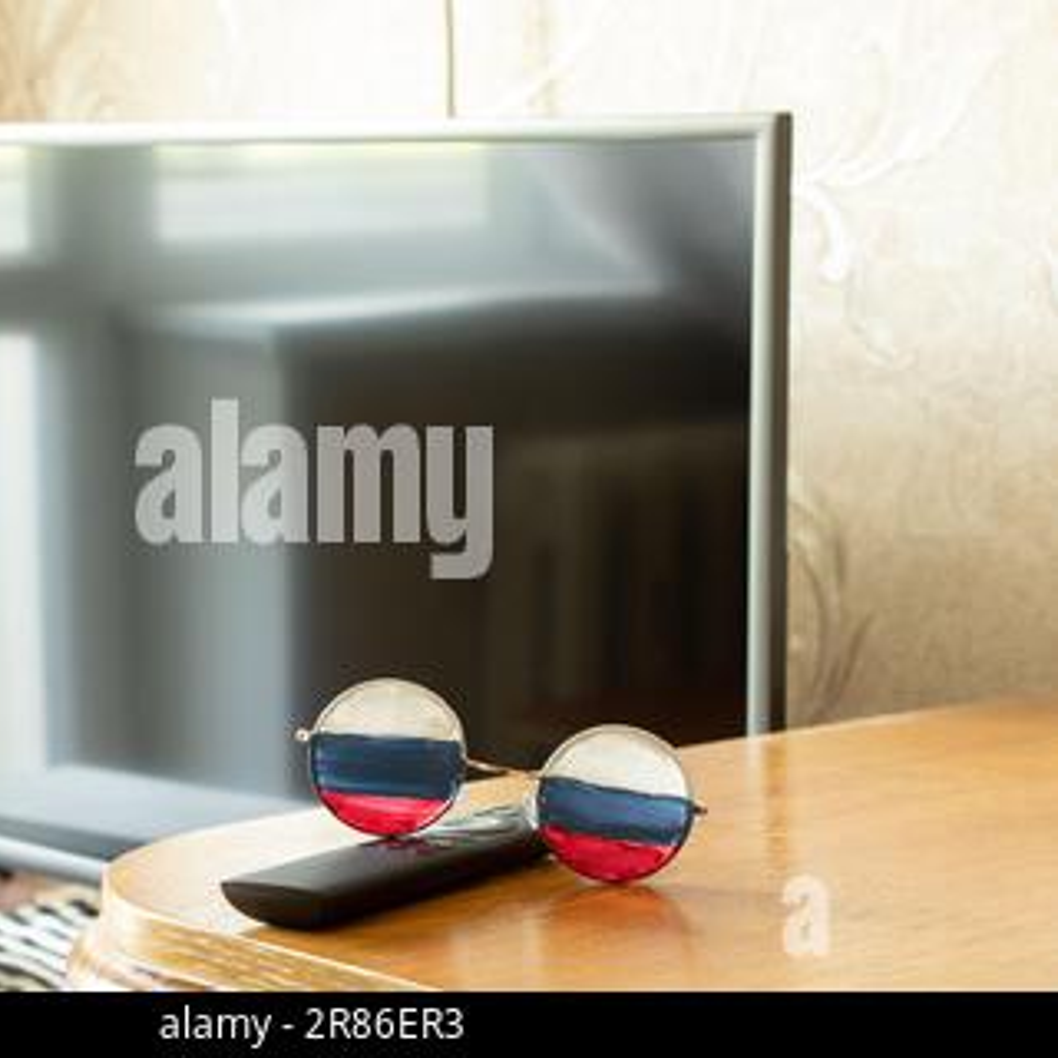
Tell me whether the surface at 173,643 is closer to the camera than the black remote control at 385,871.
No
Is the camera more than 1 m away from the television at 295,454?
Yes
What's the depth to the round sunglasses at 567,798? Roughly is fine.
The distance between the lens and the round sunglasses at 567,798 is 1.3 m.
